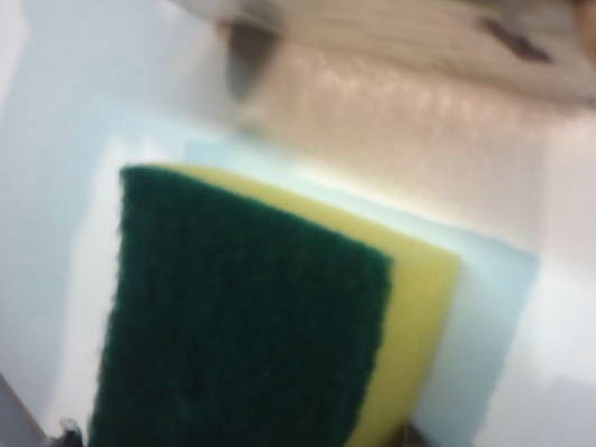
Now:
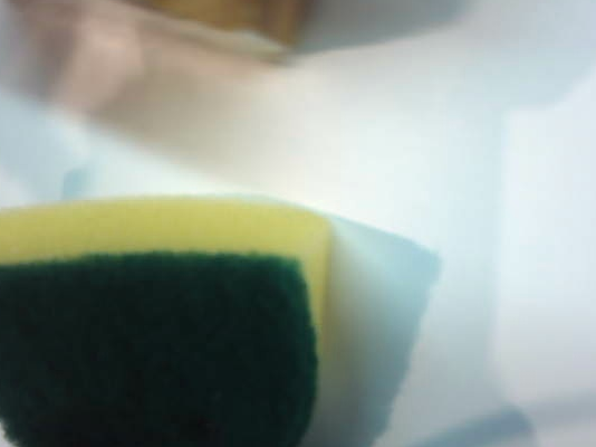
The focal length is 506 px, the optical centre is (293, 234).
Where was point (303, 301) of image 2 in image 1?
moved
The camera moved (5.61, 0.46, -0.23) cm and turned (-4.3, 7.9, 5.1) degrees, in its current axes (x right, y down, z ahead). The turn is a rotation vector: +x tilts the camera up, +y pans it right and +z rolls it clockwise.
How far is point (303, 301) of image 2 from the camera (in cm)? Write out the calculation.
In image 1: it moved, so can't triangulate
Depth by eye ≈ 9.0 cm
